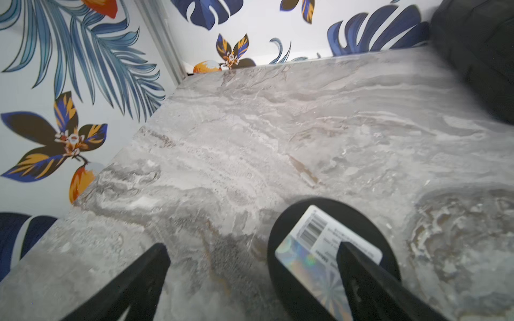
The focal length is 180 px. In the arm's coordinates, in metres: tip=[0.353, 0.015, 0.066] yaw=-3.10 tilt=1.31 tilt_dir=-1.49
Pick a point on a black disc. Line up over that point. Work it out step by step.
Black disc: pixel (289, 221)
Spot straight below the gripper: (265, 285)
Offset right in the picture ≈ 0.022 m
Offset up in the picture ≈ 0.033 m
Picture right, in the arm's axes = (cos(yaw), sin(yaw)) = (cos(-3.10), sin(-3.10)) = (-0.999, -0.042)
Picture up, in the arm's axes = (-sin(yaw), cos(yaw)) = (0.042, -0.999)
Move = offset right × picture right + offset up × picture up = 0.022 × (-0.999, -0.042) + 0.033 × (0.042, -0.999) = (-0.021, -0.034) m
New position = tip + move = (0.353, 0.015) + (-0.021, -0.034) = (0.332, -0.019) m
Length of the move = √((-0.021)² + (-0.034)²) = 0.040 m
Lined up before moving (within 0.02 m)? 0.040 ≥ 0.02, so no
